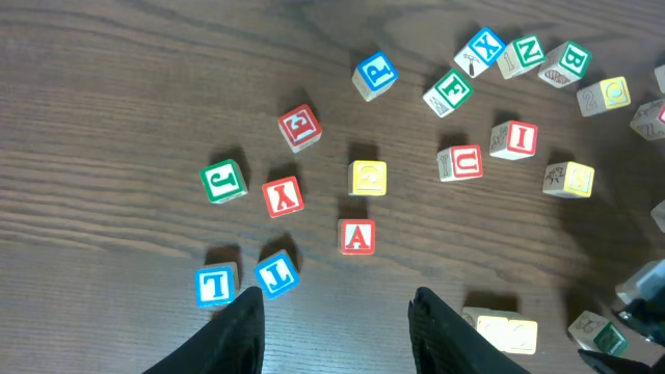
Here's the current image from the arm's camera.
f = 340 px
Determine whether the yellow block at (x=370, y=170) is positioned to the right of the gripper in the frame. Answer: yes
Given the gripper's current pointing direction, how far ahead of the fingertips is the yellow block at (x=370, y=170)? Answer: around 20.9 centimetres
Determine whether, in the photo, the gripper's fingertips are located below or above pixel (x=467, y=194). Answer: below
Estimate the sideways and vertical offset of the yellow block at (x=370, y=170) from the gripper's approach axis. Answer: right 3.2 centimetres / down 4.8 centimetres
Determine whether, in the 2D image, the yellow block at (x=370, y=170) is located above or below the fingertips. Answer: above
